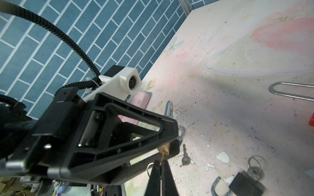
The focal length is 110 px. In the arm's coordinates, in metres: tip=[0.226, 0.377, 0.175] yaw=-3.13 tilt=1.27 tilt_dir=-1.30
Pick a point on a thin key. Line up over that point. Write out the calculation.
Thin key: at (162, 155)
Where the gripper would land: (158, 165)
Error right in the image: about -0.007 m, after correcting for the viewing angle (in raw pixels, the point is right of the landing spot)
Error up in the image: about 0.012 m
Image right, in the arm's axes = (cos(yaw), sin(yaw)) = (cos(-3.13), sin(-3.13)) = (-1.000, -0.012)
Image up, in the arm's axes = (-sin(yaw), cos(yaw)) = (0.012, -1.000)
Move = error right * image right + error up * image up = -0.007 * (-1.000, -0.012) + 0.012 * (0.012, -1.000) = (0.007, -0.012) m
New position = tip + move = (0.226, 0.377) + (0.007, -0.012) = (0.233, 0.365) m
Distance to move = sqrt(0.007^2 + (-0.012)^2) = 0.014 m
Lined up to begin with (within 0.02 m)? 0.014 < 0.02, so yes
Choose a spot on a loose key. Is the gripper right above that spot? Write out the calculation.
Loose key: at (185, 157)
Where the gripper would land: (158, 165)
Error right in the image: about -0.054 m, after correcting for the viewing angle (in raw pixels, the point is right of the landing spot)
Error up in the image: about 0.051 m
Image right, in the arm's axes = (cos(yaw), sin(yaw)) = (cos(-3.13), sin(-3.13)) = (-1.000, -0.012)
Image up, in the arm's axes = (-sin(yaw), cos(yaw)) = (0.012, -1.000)
Move = error right * image right + error up * image up = -0.054 * (-1.000, -0.012) + 0.051 * (0.012, -1.000) = (0.055, -0.050) m
New position = tip + move = (0.226, 0.377) + (0.055, -0.050) = (0.281, 0.327) m
Distance to move = sqrt(0.055^2 + (-0.050)^2) = 0.074 m
Lined up (within 0.02 m)? 0.074 >= 0.02, so no
